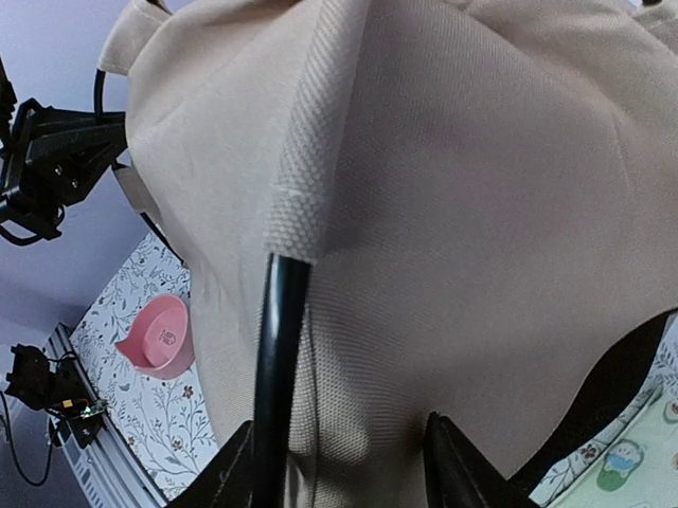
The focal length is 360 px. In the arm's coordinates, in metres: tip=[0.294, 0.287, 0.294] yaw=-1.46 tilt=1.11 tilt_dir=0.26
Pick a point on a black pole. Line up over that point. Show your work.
Black pole: at (288, 274)
Spot straight below the gripper: (345, 436)
Offset right in the image ~ 0.010 m (measured in the arm's xy plane; from this camera angle, the point appears left of the landing spot)
Offset up in the image ~ 0.016 m
Image right, in the arm's axes = (cos(yaw), sin(yaw)) = (cos(-1.46), sin(-1.46)) = (0.111, -0.994)
Image up, in the arm's axes = (-sin(yaw), cos(yaw)) = (0.994, 0.111)
Move = offset right * image right + offset up * image up = 0.010 * (0.111, -0.994) + 0.016 * (0.994, 0.111) = (0.017, -0.008) m
Goal = tip + move = (0.294, 0.287) + (0.017, -0.008) = (0.311, 0.279) m
Distance to move = sqrt(0.017**2 + (-0.008)**2) = 0.019 m
Lined up to begin with (within 0.02 m)? 0.019 < 0.02, so yes
